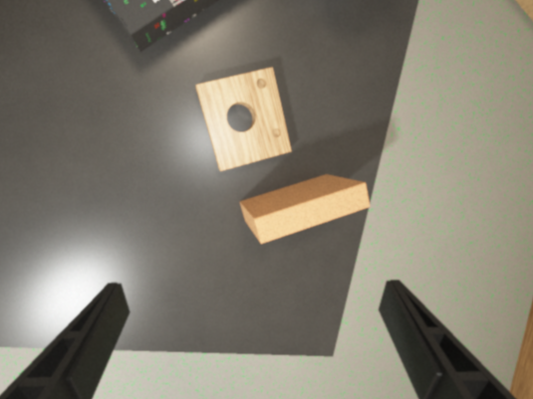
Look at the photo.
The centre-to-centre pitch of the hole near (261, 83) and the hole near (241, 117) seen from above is 4 centimetres.
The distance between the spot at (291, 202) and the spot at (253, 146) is 8 centimetres.
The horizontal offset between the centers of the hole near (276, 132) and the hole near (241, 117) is 4 centimetres.
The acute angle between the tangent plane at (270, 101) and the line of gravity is 90 degrees.
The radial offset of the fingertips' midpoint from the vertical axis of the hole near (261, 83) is 13 centimetres.
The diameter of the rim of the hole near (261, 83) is 1 centimetre.
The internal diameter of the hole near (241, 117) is 3 centimetres.
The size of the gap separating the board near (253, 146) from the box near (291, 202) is 4 centimetres.
